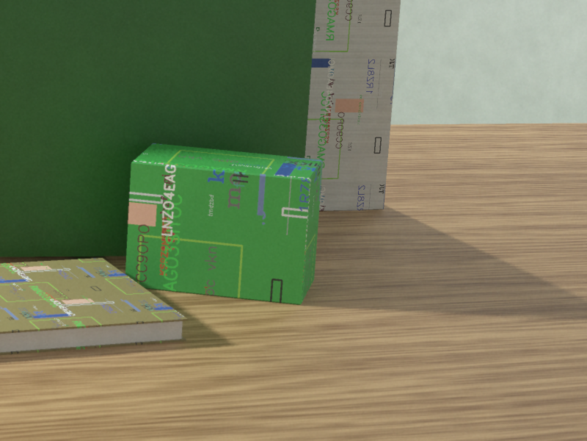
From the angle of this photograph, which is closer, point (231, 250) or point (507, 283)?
point (231, 250)

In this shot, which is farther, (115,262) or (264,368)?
(115,262)

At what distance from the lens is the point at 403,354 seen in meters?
1.036

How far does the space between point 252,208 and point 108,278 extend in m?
0.084

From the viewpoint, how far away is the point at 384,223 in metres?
1.304

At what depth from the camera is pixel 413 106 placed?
15.463 feet

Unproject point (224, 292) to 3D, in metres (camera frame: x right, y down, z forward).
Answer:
(-0.037, 0.038, 1.113)

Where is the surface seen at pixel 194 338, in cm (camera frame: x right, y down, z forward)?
(-4.9, 5.9, 103.8)

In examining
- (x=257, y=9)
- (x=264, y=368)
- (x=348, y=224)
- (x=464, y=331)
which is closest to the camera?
(x=264, y=368)

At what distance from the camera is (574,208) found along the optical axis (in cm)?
138.4

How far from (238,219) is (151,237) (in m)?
0.049

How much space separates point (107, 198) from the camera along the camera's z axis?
1164 millimetres

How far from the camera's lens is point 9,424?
897 mm

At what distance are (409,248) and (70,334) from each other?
30.3 cm

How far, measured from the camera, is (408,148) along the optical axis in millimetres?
1539

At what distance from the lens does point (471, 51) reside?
15.092 feet

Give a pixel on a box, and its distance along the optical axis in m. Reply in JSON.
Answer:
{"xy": [224, 223], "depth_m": 1.105}

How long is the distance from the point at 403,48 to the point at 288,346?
3.707 m
